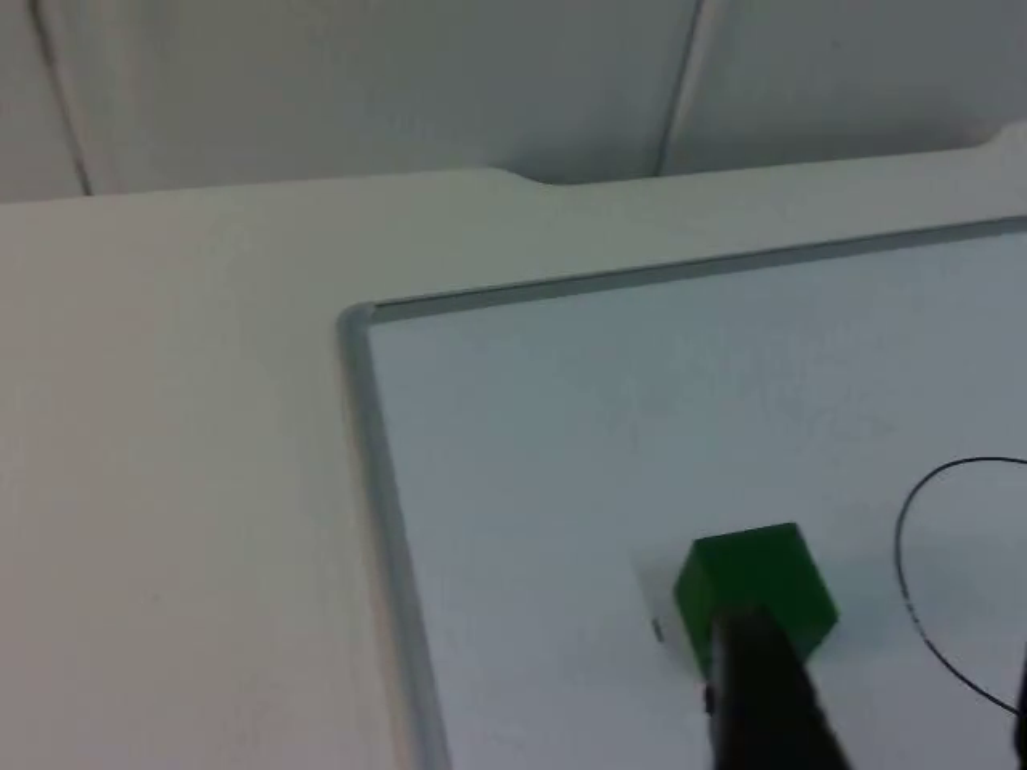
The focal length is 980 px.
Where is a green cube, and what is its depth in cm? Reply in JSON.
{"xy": [756, 594], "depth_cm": 41.8}
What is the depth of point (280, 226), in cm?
62.3
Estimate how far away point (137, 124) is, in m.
0.60
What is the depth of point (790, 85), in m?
0.72
